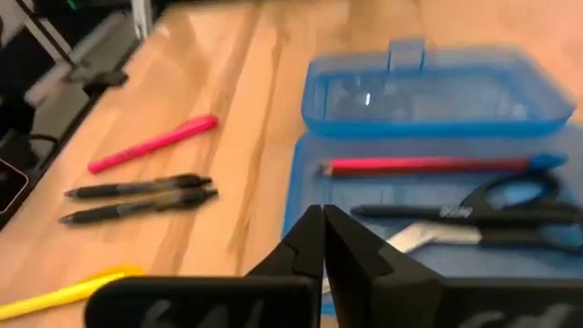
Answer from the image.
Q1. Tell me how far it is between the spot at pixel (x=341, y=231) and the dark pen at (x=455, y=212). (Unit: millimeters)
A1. 155 millimeters.

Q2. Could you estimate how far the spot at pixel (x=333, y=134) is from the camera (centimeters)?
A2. 26.3 centimeters.

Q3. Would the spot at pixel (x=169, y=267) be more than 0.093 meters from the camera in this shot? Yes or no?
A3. Yes.

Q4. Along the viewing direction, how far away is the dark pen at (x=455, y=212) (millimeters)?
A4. 201 millimeters.

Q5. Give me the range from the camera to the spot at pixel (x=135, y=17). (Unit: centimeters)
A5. 47.9 centimeters.

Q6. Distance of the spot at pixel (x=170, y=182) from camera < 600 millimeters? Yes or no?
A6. Yes.

